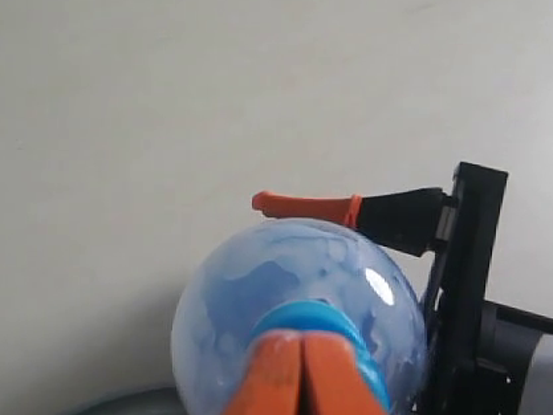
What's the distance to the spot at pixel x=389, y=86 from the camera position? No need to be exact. 46 centimetres or so.
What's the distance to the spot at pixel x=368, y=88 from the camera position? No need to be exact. 46 centimetres or so.
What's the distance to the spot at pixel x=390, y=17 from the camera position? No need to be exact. 49 centimetres or so.
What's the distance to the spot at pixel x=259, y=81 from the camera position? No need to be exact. 45 centimetres or so.
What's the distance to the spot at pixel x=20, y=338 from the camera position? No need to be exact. 36 centimetres or so.
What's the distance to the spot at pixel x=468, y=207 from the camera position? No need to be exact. 25 centimetres or so.
